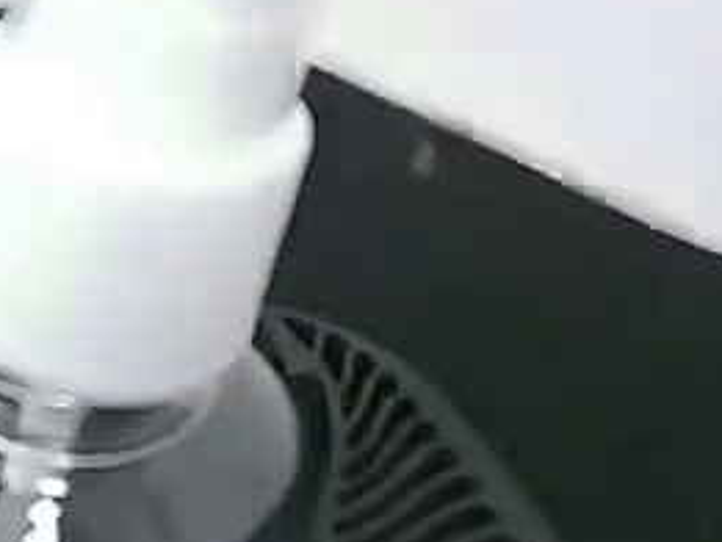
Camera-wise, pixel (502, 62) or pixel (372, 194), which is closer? Pixel (372, 194)
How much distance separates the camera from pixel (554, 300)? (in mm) Approx. 336 millimetres
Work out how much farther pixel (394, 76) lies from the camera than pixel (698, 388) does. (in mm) Approx. 155 millimetres
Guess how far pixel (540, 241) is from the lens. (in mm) Approx. 354 millimetres
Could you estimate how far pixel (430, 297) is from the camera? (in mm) Approx. 330 millimetres
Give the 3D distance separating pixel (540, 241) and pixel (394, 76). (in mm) Approx. 138 millimetres
